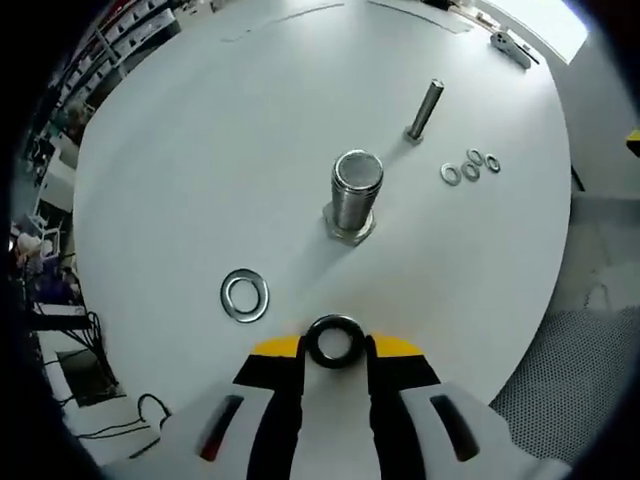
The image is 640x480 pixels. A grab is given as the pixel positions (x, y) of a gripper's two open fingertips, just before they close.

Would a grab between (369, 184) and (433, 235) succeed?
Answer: No

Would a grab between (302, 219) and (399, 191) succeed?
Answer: Yes

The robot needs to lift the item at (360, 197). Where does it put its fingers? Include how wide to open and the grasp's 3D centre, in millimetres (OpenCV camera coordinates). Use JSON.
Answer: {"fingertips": [[310, 186], [394, 218]], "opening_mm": 45, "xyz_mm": [9, -20, 104]}

